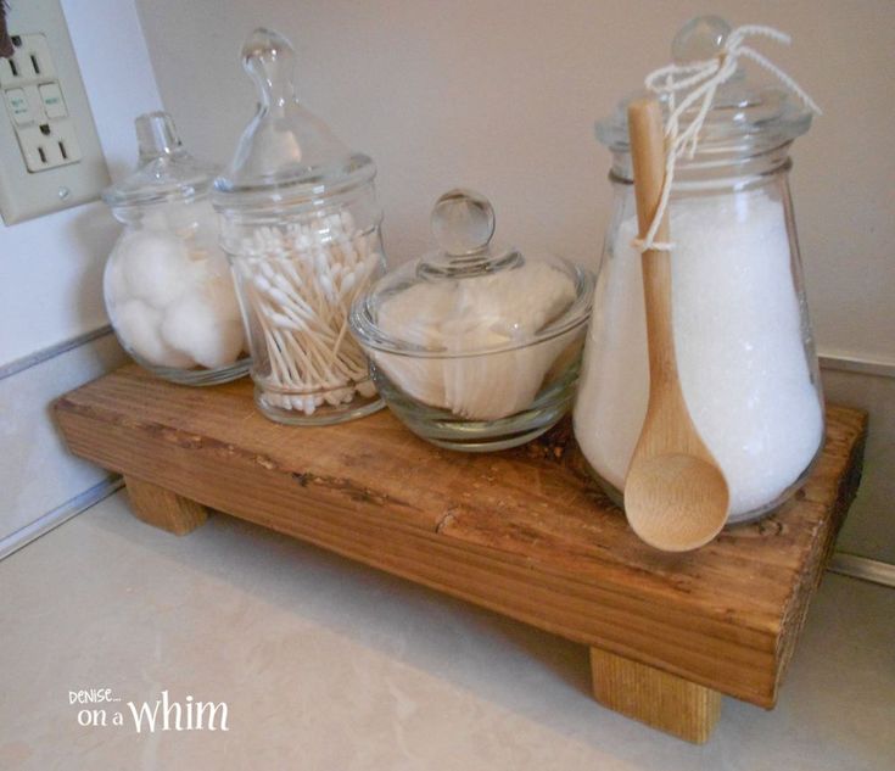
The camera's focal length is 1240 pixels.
Q1. From this vantage point, how far off is the clear glass apothecary jar located at (714, 299) in millimetres?
A1. 509

Q2. camera to the glass jar lid located at (470, 292) distance pls
Give it in millimetres.
A2. 603

Q3. Looking at this photo, would you say the wooden spoon located at (669, 431) is nearer to the camera than point (95, 149)? Write 1 for yes and 0 for no.
A3. 1

Q4. does point (414, 177) exceed 1000 millimetres in distance from the camera
Write 1 for yes and 0 for no.
A4. 0

Q5. I need to know: is point (101, 83) nearer the camera than point (645, 486) is? Write 1 for yes and 0 for no.
A5. 0

